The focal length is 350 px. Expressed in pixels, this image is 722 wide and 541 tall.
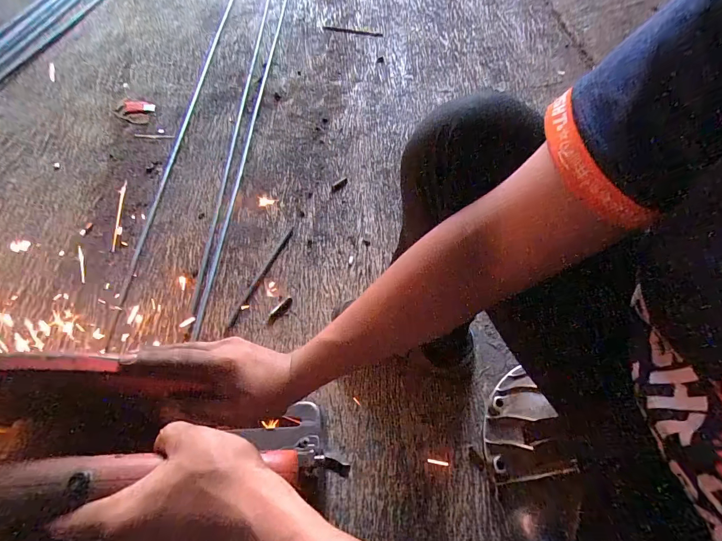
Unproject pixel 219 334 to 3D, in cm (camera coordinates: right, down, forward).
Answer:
(-28.3, 12.9, 70.4)

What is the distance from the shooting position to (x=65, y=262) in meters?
0.790

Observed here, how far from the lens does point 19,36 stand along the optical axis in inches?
54.18

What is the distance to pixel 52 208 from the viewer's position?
890 mm

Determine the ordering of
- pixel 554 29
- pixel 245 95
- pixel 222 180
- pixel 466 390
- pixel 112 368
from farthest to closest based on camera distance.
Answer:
pixel 554 29 → pixel 245 95 → pixel 222 180 → pixel 466 390 → pixel 112 368

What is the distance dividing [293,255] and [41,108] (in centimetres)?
98.4

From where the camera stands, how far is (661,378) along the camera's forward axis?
26.4 centimetres

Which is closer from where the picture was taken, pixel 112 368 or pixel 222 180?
pixel 112 368

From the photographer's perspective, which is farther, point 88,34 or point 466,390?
point 88,34

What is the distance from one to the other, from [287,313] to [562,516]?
55.7cm

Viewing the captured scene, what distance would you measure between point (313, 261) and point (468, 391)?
0.419m

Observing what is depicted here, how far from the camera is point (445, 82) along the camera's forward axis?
1.145 metres

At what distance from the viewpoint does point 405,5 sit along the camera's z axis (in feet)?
4.701

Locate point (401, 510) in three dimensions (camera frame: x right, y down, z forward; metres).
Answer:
(0.064, 0.383, 0.562)

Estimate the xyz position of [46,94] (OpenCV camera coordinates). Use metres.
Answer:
(-0.998, -0.559, 1.119)

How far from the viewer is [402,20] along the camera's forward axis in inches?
53.94

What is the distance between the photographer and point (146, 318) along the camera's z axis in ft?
2.391

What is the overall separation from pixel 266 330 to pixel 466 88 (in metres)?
0.980

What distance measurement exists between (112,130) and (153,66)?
378mm

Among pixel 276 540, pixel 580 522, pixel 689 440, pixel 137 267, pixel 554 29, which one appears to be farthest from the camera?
pixel 554 29

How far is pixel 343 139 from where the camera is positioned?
1008 mm

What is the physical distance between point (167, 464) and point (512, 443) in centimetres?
50.1

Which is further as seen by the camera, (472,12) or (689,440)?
(472,12)
